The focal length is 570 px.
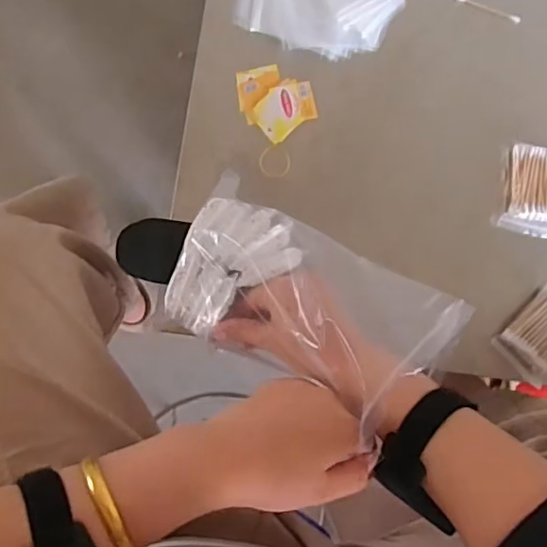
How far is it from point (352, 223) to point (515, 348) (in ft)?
0.646

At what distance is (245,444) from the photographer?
364 mm

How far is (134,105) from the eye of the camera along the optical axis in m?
1.003

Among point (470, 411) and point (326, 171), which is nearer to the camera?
point (470, 411)

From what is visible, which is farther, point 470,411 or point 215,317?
point 215,317

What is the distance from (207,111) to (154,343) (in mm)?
535

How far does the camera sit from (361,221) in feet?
1.938

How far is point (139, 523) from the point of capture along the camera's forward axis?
1.083ft

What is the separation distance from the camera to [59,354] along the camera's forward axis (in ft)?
1.632

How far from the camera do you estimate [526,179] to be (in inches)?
22.26

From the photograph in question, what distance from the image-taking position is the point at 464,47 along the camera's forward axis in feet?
1.892

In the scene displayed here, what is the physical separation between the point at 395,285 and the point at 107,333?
373mm

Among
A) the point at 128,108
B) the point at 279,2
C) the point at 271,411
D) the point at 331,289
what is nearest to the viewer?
the point at 271,411

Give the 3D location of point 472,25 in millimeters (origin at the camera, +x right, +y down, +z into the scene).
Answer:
(207, -257, 575)

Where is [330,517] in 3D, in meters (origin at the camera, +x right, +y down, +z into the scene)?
(0.067, 0.289, 0.715)

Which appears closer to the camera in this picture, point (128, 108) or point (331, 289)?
point (331, 289)

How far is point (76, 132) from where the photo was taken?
99.6 cm

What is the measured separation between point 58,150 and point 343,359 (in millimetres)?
778

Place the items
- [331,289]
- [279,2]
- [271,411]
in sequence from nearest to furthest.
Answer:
1. [271,411]
2. [331,289]
3. [279,2]

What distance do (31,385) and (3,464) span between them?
0.060m

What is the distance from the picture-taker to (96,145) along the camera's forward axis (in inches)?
39.43

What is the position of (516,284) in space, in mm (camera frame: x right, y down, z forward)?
(242, 10, 579)

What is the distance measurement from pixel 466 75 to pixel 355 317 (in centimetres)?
31.8
